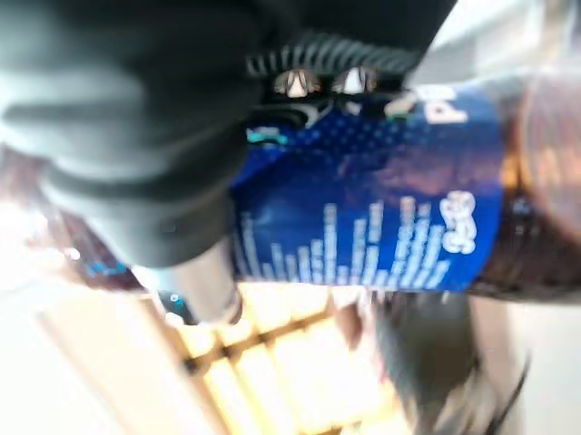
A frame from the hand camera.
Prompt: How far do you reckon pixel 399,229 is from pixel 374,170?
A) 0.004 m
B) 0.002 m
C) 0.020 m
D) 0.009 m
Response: C

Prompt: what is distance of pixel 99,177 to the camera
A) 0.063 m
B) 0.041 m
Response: A

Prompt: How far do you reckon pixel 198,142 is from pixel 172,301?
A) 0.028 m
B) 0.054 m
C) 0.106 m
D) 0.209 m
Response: B

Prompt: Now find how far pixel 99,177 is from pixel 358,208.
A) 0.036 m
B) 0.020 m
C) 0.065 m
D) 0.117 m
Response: C

